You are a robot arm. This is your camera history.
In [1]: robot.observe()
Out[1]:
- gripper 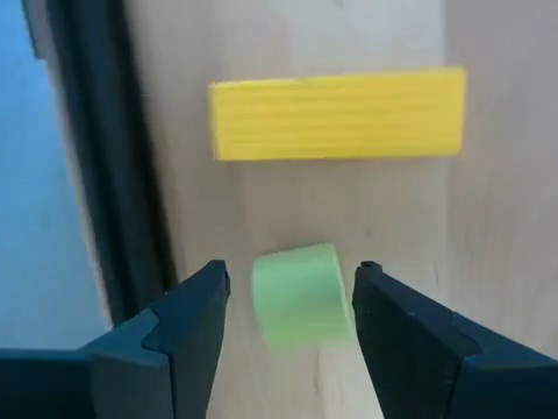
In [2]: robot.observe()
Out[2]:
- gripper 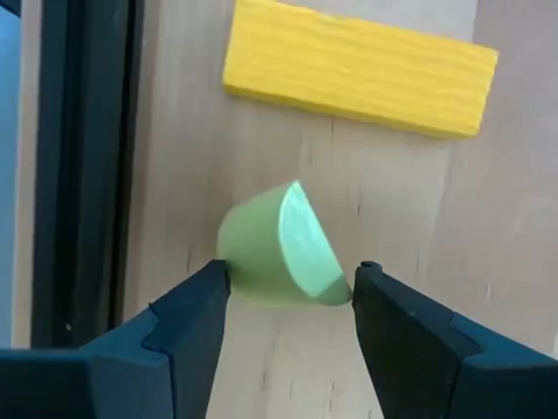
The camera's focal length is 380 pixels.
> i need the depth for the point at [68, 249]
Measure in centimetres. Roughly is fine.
10 cm
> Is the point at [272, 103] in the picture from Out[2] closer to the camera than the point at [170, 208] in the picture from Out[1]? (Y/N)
Y
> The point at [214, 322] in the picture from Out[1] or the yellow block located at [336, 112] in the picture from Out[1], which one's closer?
the point at [214, 322] in the picture from Out[1]
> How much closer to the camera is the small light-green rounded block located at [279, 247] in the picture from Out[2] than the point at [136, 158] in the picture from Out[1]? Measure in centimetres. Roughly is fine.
4 cm
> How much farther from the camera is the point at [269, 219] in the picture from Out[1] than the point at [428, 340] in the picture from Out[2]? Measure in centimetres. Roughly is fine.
7 cm
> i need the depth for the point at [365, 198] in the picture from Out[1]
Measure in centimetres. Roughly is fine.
13 cm
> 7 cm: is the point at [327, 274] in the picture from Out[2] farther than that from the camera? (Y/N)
Y
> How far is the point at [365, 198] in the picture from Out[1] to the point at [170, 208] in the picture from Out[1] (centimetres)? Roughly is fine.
7 cm
